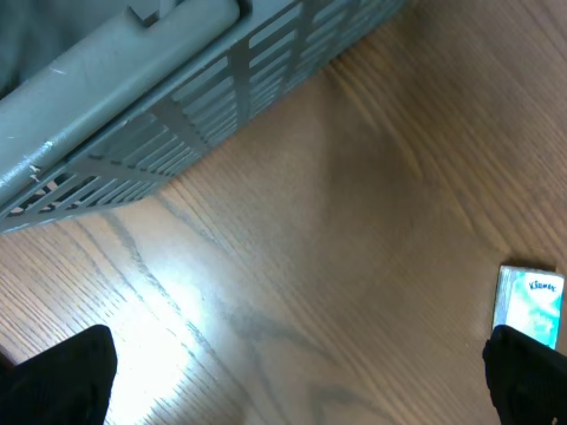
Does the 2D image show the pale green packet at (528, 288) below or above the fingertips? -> Above.
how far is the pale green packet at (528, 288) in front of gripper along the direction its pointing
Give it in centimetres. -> Roughly 20.9 centimetres.
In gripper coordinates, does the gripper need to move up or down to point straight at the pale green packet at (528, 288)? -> Down.
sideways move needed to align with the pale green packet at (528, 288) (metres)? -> 0.210 metres right.
